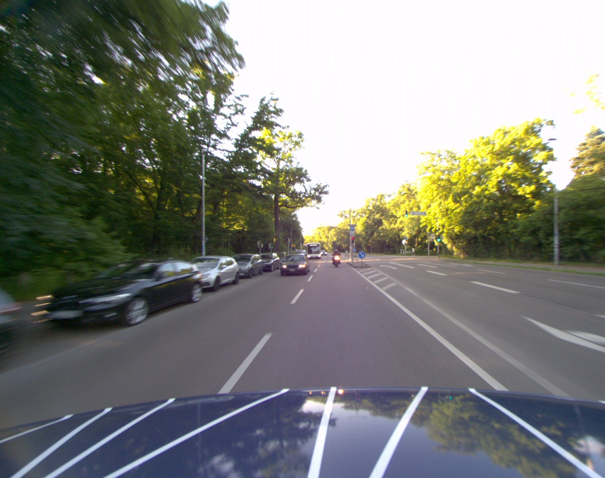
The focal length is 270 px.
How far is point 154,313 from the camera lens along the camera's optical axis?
7471 millimetres

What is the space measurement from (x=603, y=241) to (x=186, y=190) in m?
30.3

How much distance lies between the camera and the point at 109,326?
590 cm

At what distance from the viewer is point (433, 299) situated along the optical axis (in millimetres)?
7782

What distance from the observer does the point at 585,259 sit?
14978mm

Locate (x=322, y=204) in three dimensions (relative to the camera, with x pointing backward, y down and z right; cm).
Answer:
(-3921, -487, 319)

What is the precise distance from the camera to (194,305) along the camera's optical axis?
9004mm

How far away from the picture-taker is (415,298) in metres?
8.05

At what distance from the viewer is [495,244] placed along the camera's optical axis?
82.0 feet

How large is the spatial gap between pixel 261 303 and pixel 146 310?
126 inches

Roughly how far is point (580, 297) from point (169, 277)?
1164 cm

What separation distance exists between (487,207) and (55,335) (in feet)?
92.3

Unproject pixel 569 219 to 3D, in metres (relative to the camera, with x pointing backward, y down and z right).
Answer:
(-15.28, -1.30, 17.03)

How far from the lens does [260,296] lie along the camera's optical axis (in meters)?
10.3

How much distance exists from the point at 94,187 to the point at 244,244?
3314cm

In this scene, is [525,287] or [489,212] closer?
[525,287]

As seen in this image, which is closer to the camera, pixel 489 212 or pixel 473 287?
pixel 473 287

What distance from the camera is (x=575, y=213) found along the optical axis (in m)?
15.3

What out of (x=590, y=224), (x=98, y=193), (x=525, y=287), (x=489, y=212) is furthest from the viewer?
(x=489, y=212)

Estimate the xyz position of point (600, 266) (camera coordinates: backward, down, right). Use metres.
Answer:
(-13.61, 1.57, 17.33)

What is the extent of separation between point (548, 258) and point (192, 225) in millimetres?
27182

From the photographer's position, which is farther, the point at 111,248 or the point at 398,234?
the point at 398,234

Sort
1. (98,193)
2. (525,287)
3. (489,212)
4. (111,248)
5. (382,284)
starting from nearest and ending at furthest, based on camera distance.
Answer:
(525,287)
(382,284)
(111,248)
(98,193)
(489,212)
